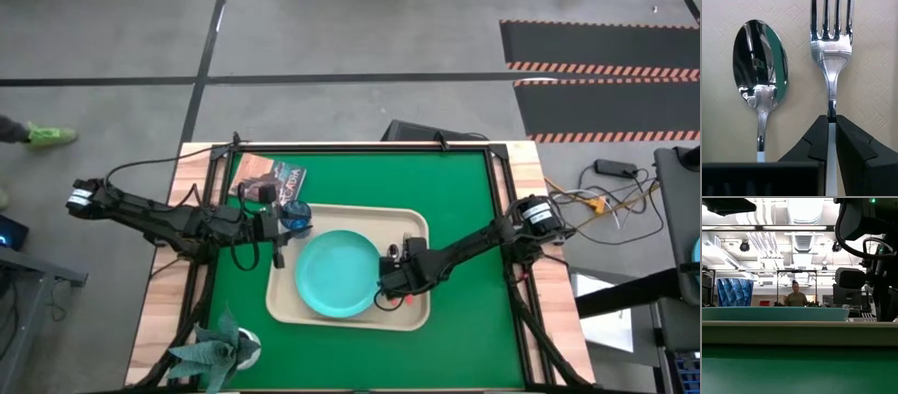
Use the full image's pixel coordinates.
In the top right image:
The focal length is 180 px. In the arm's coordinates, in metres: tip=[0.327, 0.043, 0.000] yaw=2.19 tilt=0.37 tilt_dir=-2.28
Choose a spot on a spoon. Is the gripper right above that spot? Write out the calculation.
Spoon: at (760, 56)
Where the gripper would land: (834, 122)
Error right in the picture ≈ -0.046 m
Error up in the picture ≈ 0.042 m
Picture right, in the arm's axes = (cos(yaw), sin(yaw)) = (cos(2.19), sin(2.19)) = (-0.580, 0.814)
Picture up, in the arm's axes = (-sin(yaw), cos(yaw)) = (-0.814, -0.580)
Move = error right · picture right + error up · picture up = -0.046 · (-0.580, 0.814) + 0.042 · (-0.814, -0.580) = (-0.008, -0.062) m
Target = tip + move = (0.327, 0.043) + (-0.008, -0.062) = (0.319, -0.019) m
Length of the move = √((-0.008)² + (-0.062)²) = 0.063 m
Lined up (within 0.02 m)? 0.063 ≥ 0.02, so no
